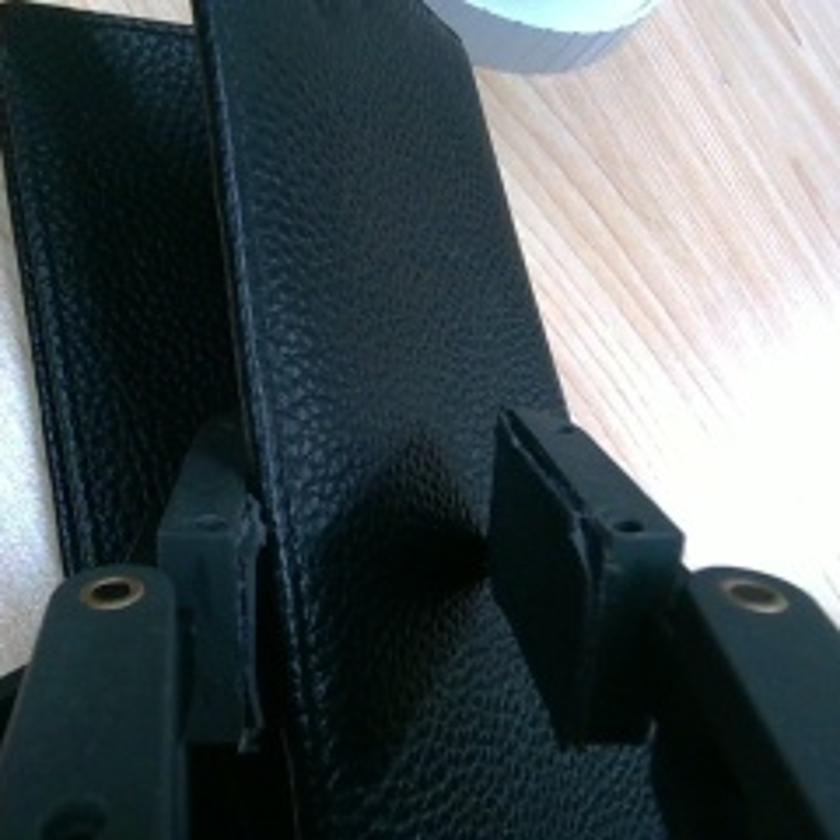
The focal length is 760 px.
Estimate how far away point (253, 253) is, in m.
0.089
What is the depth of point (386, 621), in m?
0.085
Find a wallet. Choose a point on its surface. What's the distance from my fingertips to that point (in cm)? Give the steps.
Where the fingertips would meet: pixel (377, 463), depth ≈ 11.2 cm
Wallet: pixel (271, 246), depth ≈ 9.0 cm
Ahead = object depth - fingertip depth = 9.0 - 11.2 = -2.2 cm
Right of the fingertips ≈ -1.4 cm
Down from the fingertips ≈ -2.7 cm
Total distance = √(ahead² + right² + down²) = √((-2.2)² + (-1.4)² + (-2.7)²) = 3.8 cm
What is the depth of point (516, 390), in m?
0.125
